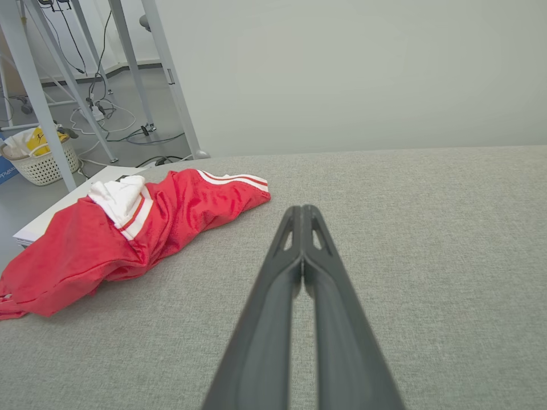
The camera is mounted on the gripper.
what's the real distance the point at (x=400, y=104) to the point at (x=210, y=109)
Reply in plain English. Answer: It comes to 45 centimeters.
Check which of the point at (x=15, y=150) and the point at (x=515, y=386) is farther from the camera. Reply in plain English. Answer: The point at (x=15, y=150), I'd say.
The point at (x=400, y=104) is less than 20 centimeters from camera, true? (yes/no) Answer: No.
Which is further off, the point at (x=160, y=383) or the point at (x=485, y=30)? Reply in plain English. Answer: Probably the point at (x=485, y=30).
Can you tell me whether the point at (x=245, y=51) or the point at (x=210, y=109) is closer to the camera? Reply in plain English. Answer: The point at (x=245, y=51) is closer.
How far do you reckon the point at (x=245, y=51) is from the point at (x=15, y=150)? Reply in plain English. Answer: 127 centimeters
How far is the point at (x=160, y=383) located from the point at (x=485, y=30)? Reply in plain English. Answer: Somewhere around 73 centimeters.
